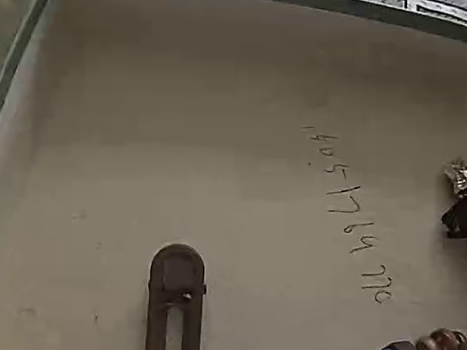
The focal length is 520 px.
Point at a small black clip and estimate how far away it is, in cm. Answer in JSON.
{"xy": [178, 268], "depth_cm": 15.1}
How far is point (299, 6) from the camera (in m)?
0.159
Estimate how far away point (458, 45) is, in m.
0.153
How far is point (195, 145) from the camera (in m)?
0.170
